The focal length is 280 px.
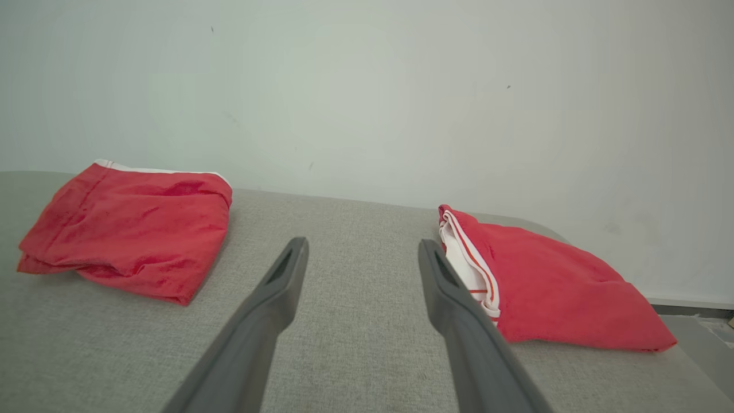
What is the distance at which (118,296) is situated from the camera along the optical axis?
22.9 cm

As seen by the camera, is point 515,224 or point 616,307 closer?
point 616,307

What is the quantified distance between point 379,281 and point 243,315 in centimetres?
20.9

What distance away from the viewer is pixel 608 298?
0.828 feet

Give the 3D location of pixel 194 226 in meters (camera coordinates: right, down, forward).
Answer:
(-0.167, 0.000, 0.279)

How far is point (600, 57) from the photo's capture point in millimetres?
497

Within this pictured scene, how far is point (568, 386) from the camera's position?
20.3cm

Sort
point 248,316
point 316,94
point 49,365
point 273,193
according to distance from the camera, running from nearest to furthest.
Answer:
point 248,316
point 49,365
point 273,193
point 316,94

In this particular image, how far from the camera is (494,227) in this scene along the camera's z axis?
13.40 inches

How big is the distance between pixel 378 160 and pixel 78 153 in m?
0.699

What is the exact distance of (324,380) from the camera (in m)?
0.191

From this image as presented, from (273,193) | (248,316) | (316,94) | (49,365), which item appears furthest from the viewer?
(316,94)

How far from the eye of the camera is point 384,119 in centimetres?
57.1

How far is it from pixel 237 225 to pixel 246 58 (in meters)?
0.380

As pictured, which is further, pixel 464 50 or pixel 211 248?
pixel 464 50

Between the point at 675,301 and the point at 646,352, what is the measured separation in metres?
0.811

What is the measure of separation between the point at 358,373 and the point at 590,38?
2.200 ft

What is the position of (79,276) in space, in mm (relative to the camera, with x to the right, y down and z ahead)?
(-254, 45, 244)

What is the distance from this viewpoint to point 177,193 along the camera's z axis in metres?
0.302

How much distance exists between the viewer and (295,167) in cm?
62.7

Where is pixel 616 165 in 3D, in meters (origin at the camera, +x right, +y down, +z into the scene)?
(0.543, -0.130, 0.583)

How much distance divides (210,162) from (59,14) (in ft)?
1.275

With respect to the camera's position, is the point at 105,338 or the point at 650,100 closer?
the point at 105,338
